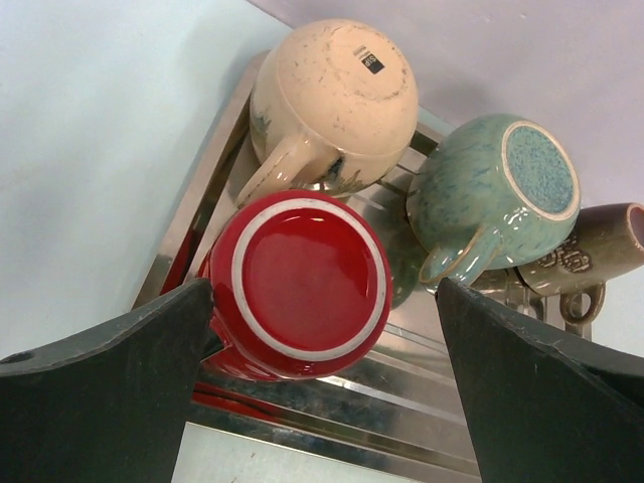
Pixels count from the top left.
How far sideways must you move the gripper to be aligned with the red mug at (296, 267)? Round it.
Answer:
Left by 1 cm
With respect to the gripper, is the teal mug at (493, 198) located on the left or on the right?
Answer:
Right
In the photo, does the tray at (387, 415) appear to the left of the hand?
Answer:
No
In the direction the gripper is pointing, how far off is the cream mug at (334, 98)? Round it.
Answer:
Approx. 10 cm
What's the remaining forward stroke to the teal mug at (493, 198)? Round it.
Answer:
Approx. 9 cm
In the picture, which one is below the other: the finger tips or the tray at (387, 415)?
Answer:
The tray at (387, 415)
